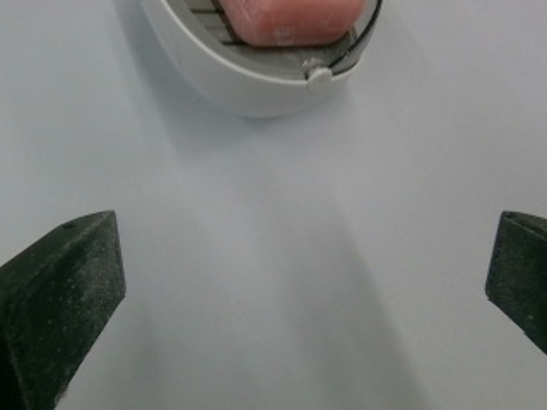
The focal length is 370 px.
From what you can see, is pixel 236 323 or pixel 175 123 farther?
pixel 175 123

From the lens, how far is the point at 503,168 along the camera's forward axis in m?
0.170

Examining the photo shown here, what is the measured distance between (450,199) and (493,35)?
95 millimetres

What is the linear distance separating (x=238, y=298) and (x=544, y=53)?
0.194 meters

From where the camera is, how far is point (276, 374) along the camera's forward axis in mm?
146

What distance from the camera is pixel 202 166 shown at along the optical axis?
172 millimetres

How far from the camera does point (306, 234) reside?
0.162 metres

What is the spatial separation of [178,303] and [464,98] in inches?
6.46

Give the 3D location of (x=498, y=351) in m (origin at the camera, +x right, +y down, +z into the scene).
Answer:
(0.090, 0.059, 0.148)

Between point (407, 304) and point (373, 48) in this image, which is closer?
point (407, 304)

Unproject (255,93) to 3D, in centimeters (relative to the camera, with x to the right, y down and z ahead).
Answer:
(-0.7, -4.4, 14.5)

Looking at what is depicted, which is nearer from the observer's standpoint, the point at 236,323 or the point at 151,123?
the point at 236,323

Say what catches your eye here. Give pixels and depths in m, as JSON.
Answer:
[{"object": "soap", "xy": [289, 19], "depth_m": 0.132}, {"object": "dish", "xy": [255, 81], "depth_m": 0.137}]

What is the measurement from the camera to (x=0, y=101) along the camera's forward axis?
183 millimetres

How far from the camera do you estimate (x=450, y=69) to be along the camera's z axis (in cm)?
18.5

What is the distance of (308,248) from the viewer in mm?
161

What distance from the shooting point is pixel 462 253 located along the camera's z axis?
159mm

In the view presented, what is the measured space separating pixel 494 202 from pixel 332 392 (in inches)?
4.27
